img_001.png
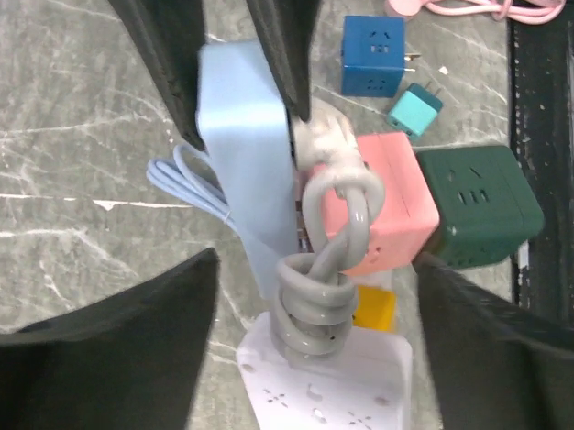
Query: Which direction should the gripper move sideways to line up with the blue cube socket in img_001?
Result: right
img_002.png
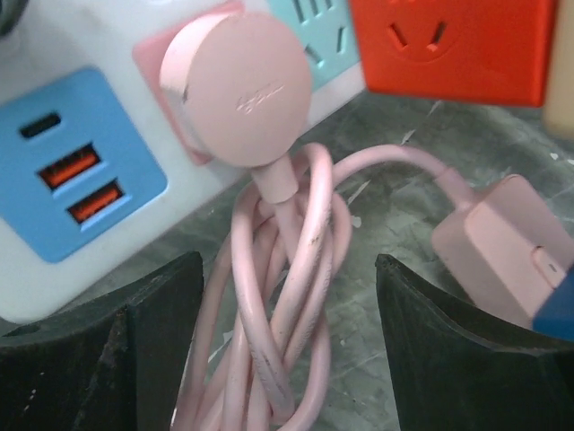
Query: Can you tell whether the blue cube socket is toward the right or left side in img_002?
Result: left
